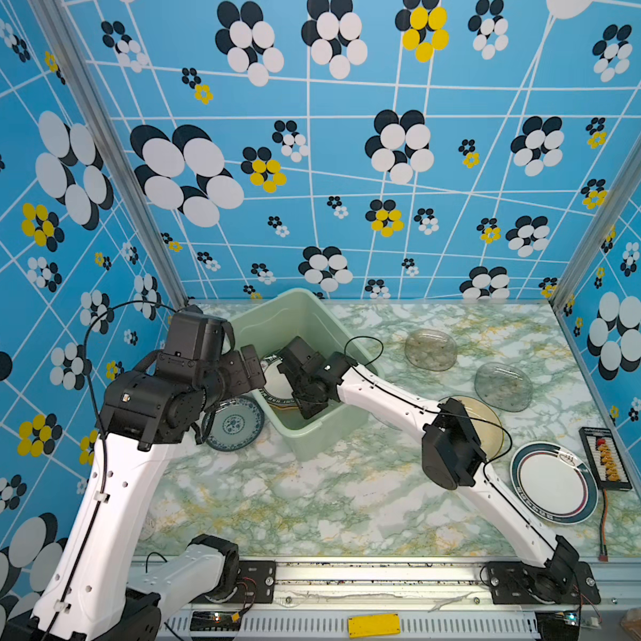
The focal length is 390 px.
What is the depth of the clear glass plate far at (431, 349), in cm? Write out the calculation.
Opposite edges: (404, 349), (458, 349)
Real size ≈ 15.3 cm
Apparent size = 458 − 404 = 54 px
Distance = focal length × real size ÷ apparent size = 390 × 15.3 ÷ 54 = 110.5 cm
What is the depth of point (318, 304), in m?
0.964
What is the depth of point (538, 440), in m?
0.930
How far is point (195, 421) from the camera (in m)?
0.446
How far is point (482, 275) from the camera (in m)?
1.195
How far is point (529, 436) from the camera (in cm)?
94.4
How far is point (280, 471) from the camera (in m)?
0.895
